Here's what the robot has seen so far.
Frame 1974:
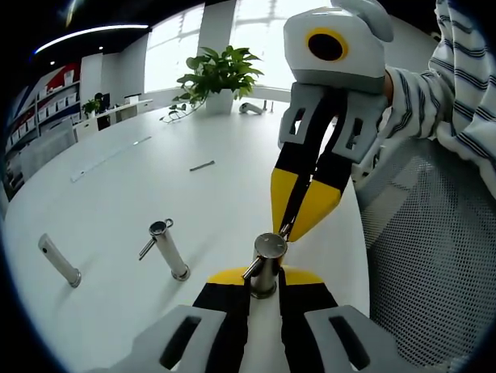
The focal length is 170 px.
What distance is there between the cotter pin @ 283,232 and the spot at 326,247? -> 9.1 centimeters
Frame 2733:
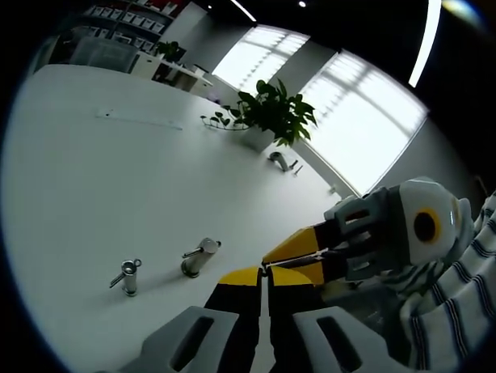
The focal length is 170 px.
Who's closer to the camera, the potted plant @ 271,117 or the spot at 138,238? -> the spot at 138,238
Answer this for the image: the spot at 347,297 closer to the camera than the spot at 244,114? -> yes
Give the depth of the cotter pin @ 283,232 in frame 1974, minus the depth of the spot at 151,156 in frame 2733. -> -20.2 centimeters
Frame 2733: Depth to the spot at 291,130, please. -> 79.6 centimeters
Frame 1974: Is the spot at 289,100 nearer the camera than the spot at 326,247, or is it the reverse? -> the spot at 326,247
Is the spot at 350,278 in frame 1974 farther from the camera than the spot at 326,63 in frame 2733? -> no
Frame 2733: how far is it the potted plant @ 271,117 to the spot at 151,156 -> 54.9 centimeters
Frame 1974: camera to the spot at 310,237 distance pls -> 18.1 centimeters
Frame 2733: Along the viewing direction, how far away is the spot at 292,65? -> 229.6 centimeters
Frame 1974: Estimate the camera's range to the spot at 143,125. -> 61.7 centimeters
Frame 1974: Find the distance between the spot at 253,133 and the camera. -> 50.4 centimeters
